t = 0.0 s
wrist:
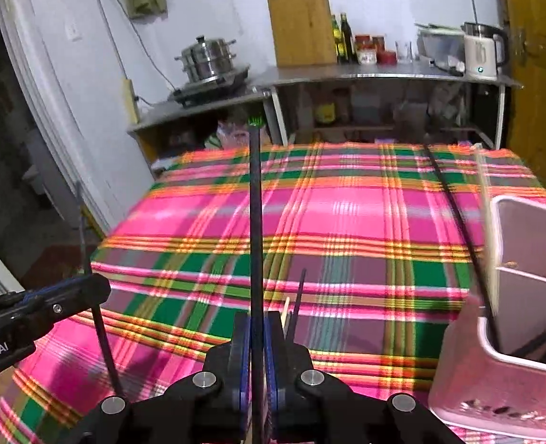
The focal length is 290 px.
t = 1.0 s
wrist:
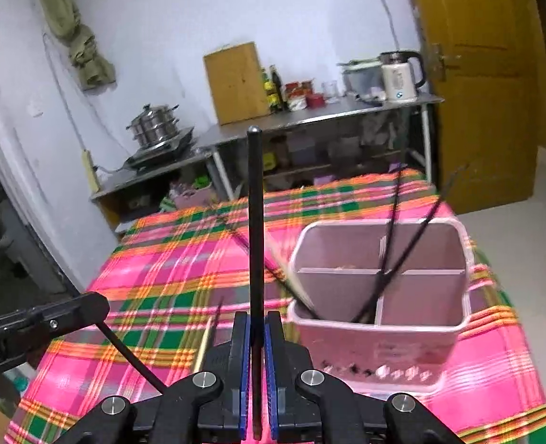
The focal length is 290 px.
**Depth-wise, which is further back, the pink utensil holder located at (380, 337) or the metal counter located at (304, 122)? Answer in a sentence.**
Between the pink utensil holder located at (380, 337) and the metal counter located at (304, 122), the object deeper in the scene is the metal counter.

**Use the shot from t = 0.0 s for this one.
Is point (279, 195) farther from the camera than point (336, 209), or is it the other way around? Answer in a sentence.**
Comparing point (279, 195) with point (336, 209), the object at greater depth is point (279, 195).

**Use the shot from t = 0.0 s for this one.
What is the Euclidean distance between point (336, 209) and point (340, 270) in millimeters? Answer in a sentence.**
The actual distance between point (336, 209) and point (340, 270) is close to 105 millimetres.

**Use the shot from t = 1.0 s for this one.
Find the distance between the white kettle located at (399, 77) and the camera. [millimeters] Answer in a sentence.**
The depth of the white kettle located at (399, 77) is 1084 millimetres.

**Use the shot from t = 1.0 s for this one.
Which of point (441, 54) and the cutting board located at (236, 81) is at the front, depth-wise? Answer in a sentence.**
Of point (441, 54) and the cutting board located at (236, 81), the shallower in depth is point (441, 54).

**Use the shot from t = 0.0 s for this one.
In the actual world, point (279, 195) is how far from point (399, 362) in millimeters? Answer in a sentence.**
The real-world distance between point (279, 195) and point (399, 362) is approximately 298 millimetres.

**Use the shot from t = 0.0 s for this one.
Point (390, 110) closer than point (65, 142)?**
no

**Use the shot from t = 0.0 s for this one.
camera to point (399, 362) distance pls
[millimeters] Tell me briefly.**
Point (399, 362) lies at roughly 211 millimetres from the camera.

